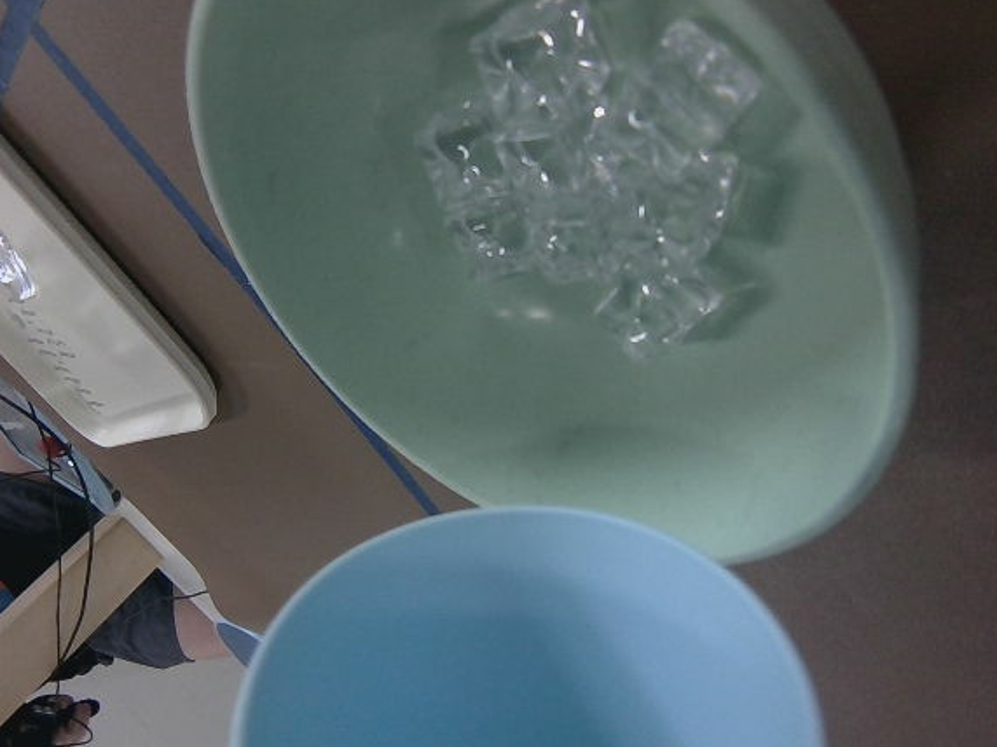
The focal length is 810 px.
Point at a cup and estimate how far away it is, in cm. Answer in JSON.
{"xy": [531, 665], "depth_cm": 17.0}
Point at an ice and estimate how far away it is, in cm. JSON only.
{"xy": [601, 194], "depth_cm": 17.6}
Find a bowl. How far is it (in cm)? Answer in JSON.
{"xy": [339, 301], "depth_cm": 19.1}
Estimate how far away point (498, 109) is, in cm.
17.5
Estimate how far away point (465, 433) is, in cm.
19.7
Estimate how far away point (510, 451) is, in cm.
19.5
